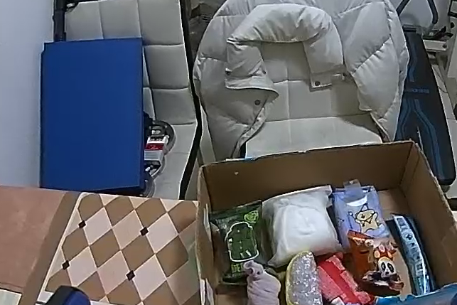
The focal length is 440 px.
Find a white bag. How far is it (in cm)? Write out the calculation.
Pixel: (300, 225)
Endpoints: (269, 232), (332, 221)
Apparent span = sqrt((332 - 269)**2 + (232 - 221)**2) = 64 px
True span ~ 8.9 cm
Distance from the camera = focal length * true span / apparent span = 440 * 8.9 / 64 = 61.2 cm
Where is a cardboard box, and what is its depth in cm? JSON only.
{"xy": [396, 170], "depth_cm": 66.8}
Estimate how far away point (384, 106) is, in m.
1.177
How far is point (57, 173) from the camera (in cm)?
107.2
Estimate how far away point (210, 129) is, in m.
1.277
